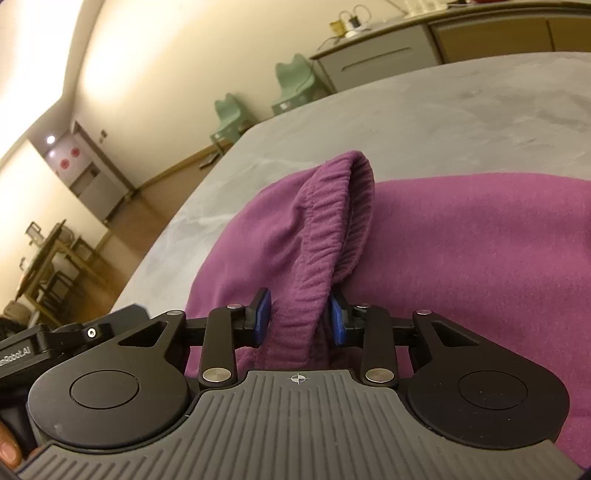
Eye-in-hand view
<question>Compute the depth of pixel (x=355, y=54) in camera coordinates. Report lengths in cm. Format: JSON</question>
<answer>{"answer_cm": 104}</answer>
<question>Not the pixel distance, the real one: how far is pixel (x=492, y=60) from pixel (x=79, y=223)? Report lengths in cm. Format: JSON</question>
<answer>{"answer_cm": 436}</answer>
<question>what is distance of pixel (x=492, y=60) to the camera
Report lengths in cm. Format: JSON</question>
<answer>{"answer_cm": 27}</answer>
<question>I'm trying to tell which is farther from the camera, pixel (x=69, y=218) or pixel (x=422, y=38). Format: JSON</question>
<answer>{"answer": "pixel (x=69, y=218)"}</answer>
<question>Could you check which is nearer to the camera, pixel (x=79, y=223) or pixel (x=274, y=15)? Format: JSON</question>
<answer>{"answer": "pixel (x=274, y=15)"}</answer>
